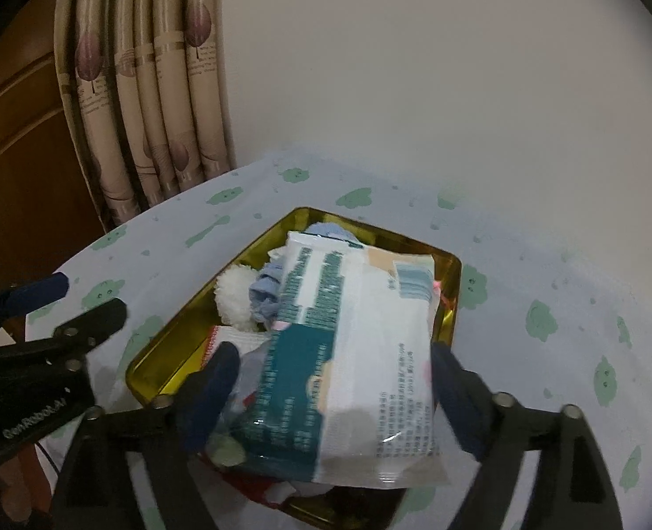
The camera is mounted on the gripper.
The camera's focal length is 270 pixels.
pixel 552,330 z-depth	0.218 m
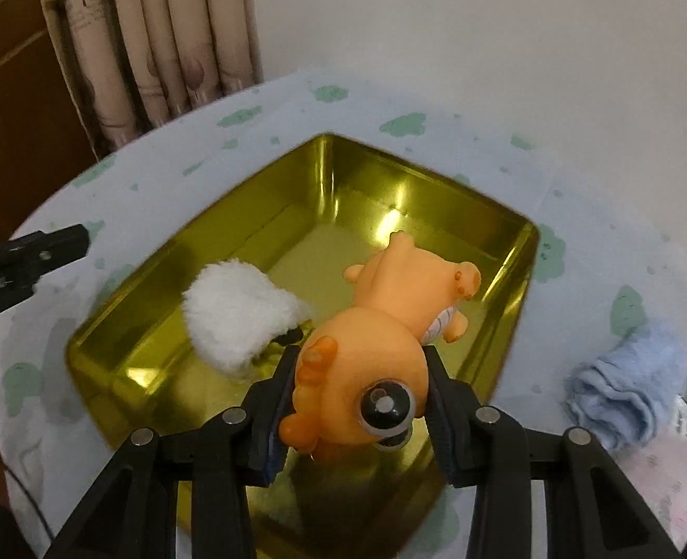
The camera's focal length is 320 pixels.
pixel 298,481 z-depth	0.140 m
